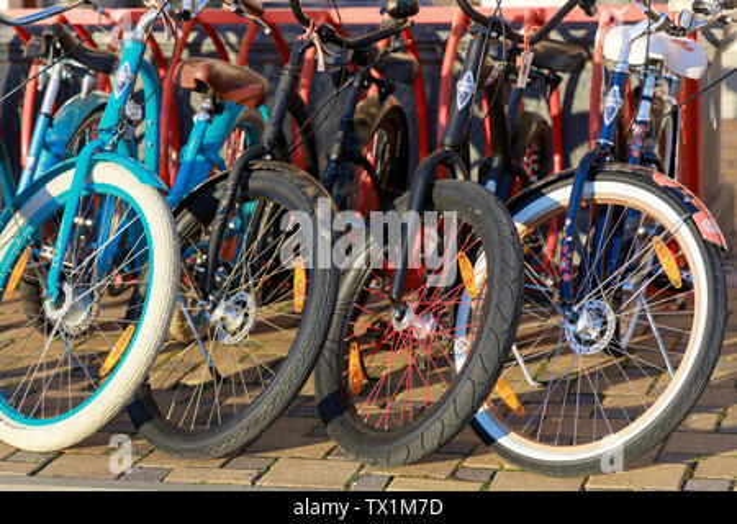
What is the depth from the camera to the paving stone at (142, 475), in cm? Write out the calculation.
Opposite edges: (121, 476), (168, 476)
Actual size parallel to the image plane: about 13.5 cm
Apparent size = 168 - 121 = 47 px
Focal length: about 1220 px
Depth = focal length * actual size / apparent size = 1220 * 13.5 / 47 = 350.4 cm
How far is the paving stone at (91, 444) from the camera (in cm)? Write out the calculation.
Opposite edges: (64, 453), (113, 434)
Actual size parallel to the image plane: about 16.3 cm
Apparent size = sqrt((113 - 64)^2 + (453 - 434)^2) = 53 px
Depth = focal length * actual size / apparent size = 1220 * 16.3 / 53 = 375.2 cm
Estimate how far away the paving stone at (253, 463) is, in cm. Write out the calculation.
Opposite edges: (228, 462), (272, 464)
Actual size parallel to the image plane: about 12.6 cm
Apparent size = sqrt((272 - 228)^2 + (464 - 462)^2) = 44 px
Depth = focal length * actual size / apparent size = 1220 * 12.6 / 44 = 349.4 cm
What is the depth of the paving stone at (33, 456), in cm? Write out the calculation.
Opposite edges: (2, 459), (57, 454)
Actual size parallel to the image plane: about 16.5 cm
Apparent size = sqrt((57 - 2)^2 + (459 - 454)^2) = 55 px
Depth = focal length * actual size / apparent size = 1220 * 16.5 / 55 = 366.0 cm
